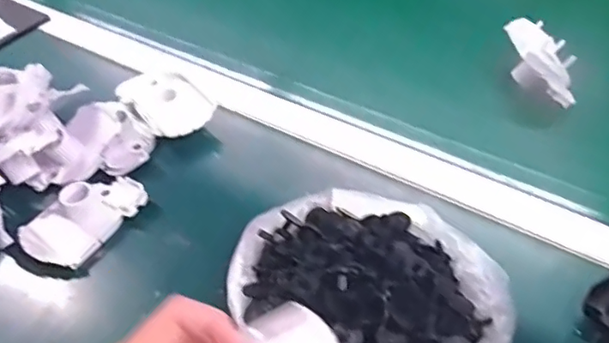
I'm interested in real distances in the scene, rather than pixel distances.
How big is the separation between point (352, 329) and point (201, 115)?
28.8 centimetres

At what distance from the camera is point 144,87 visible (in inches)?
23.25

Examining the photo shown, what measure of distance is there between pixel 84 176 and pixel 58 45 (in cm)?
31.1

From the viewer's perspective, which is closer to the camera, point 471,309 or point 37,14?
point 471,309

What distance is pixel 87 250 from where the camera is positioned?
47.6 centimetres

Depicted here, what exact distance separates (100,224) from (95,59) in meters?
0.388

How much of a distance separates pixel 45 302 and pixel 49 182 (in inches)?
4.39

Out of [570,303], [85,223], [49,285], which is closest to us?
[570,303]

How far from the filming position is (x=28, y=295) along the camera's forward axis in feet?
1.694

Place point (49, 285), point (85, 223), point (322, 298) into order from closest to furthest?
point (322, 298)
point (85, 223)
point (49, 285)

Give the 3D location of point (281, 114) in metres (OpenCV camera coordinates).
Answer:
(-0.029, -0.072, 0.722)

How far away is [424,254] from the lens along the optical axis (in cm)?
42.2

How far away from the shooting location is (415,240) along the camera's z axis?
430 mm

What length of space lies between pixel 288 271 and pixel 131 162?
225 mm

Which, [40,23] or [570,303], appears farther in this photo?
[40,23]

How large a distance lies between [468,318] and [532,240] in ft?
0.401

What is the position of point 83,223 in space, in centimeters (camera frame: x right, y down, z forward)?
(-18.5, 4.4, 47.8)

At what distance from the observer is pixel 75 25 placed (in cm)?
76.9

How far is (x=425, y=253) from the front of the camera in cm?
42.4

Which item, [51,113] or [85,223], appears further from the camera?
[51,113]

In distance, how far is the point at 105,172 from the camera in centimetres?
53.6

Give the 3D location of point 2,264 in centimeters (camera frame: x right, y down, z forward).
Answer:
(-26.2, 8.1, 49.4)

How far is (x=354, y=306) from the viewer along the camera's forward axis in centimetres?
37.0
